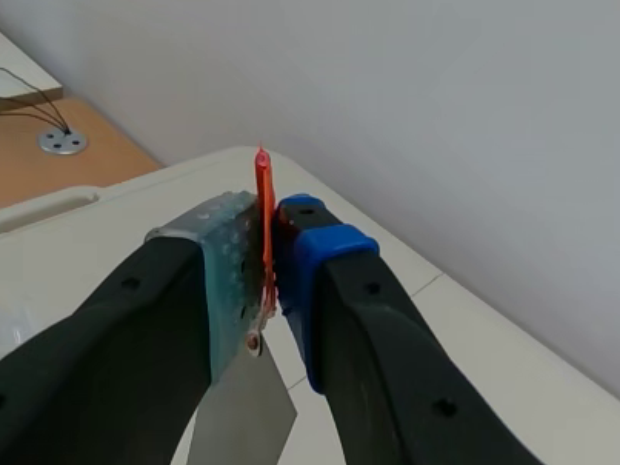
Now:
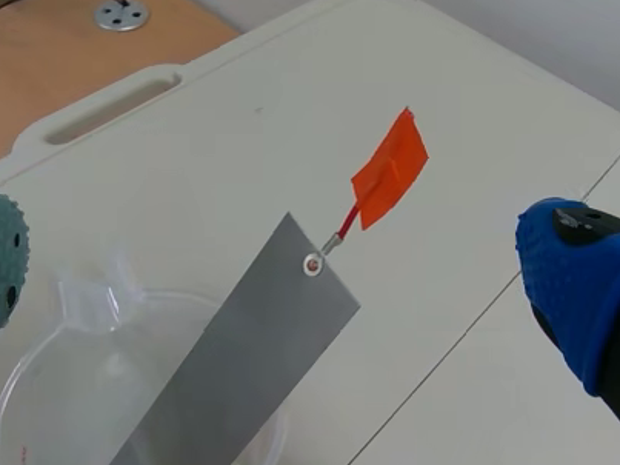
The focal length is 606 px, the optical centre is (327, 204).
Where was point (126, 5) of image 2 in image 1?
[68, 133]
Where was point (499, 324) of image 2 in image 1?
[303, 397]
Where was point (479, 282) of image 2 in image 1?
[294, 367]
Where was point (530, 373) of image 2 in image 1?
[318, 433]
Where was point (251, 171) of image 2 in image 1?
hidden
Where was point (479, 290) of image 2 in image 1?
[293, 372]
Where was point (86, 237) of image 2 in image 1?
[2, 303]
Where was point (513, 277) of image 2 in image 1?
hidden
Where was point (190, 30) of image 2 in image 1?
[119, 160]
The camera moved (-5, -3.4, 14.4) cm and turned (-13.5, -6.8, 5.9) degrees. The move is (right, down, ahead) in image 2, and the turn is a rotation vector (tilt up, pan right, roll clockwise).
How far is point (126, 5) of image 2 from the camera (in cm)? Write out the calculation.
Same point in image 1: (68, 133)
Lens distortion: small
With the camera's turn undone = (68, 133) rotated by (13.5, 6.8, -5.9) degrees = (125, 12)
Shift in y = 12 - 5 = 7 px, too small to triangulate
Estimated depth ≈ 86.0 cm
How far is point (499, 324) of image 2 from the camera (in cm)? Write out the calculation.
Same point in image 1: (303, 397)
Lens distortion: small
With the camera's turn undone = (303, 397) rotated by (13.5, 6.8, -5.9) degrees = (387, 246)
Shift in x = 387 - 499 = -112 px
Pixels from centre = 387 - 327 = 60 px
Depth = (focal length × move right - pixels from centre × move ahead) / shift = (606 × (-5) - 60 × 14.4) / (-112) = (-3030 - 864) / (-112) = -3894 / (-112) = 34.8 cm
